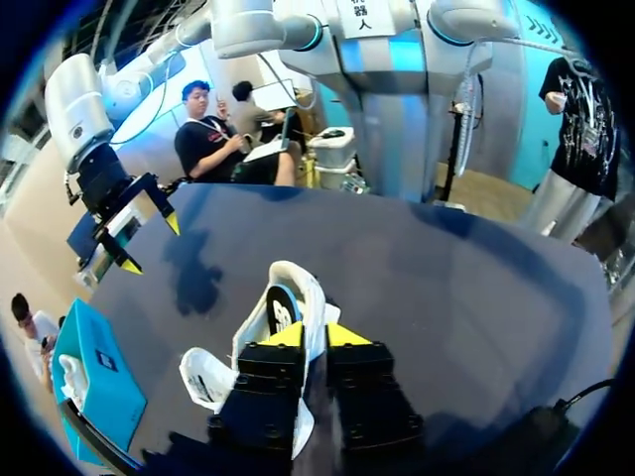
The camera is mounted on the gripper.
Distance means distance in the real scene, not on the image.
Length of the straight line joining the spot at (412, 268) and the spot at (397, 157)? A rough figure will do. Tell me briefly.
approx 470 millimeters

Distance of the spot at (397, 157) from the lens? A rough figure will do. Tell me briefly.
Close to 636 millimeters.

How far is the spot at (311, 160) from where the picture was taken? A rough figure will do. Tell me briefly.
Somewhere near 2336 millimeters.

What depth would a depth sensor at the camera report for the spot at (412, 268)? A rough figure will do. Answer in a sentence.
The depth is 327 millimeters.

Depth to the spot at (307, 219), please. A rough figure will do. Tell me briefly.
About 463 millimeters.

